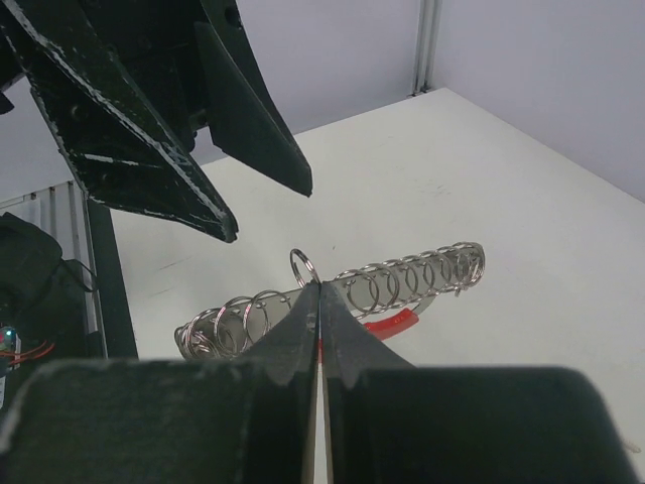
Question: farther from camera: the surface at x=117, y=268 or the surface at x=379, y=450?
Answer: The surface at x=117, y=268.

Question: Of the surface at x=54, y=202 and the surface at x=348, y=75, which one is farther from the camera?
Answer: The surface at x=348, y=75.

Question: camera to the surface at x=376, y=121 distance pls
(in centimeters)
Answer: 74.5 cm.

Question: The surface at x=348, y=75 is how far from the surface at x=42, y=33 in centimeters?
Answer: 73.5 cm.

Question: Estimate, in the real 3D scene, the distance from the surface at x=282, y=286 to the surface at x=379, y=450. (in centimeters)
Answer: 46.9 cm.

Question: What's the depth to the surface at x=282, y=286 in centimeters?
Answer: 49.5 cm.

